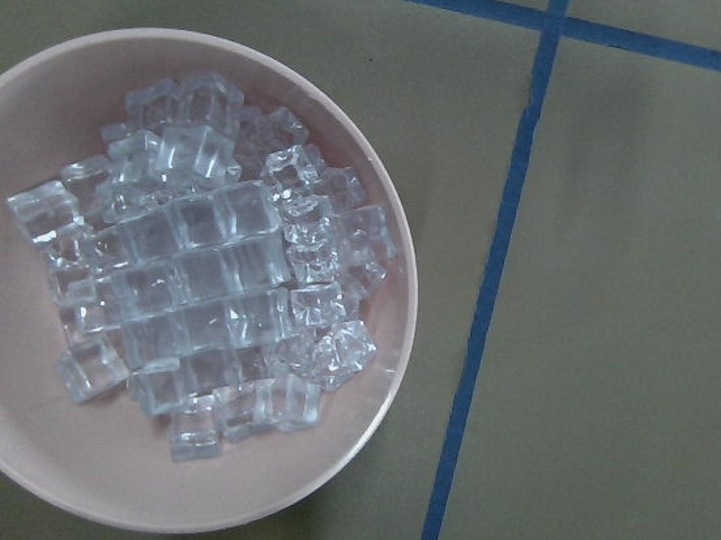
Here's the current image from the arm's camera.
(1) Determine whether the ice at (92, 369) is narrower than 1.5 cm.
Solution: no
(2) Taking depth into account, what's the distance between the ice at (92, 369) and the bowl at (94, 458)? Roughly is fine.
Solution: about 4 cm
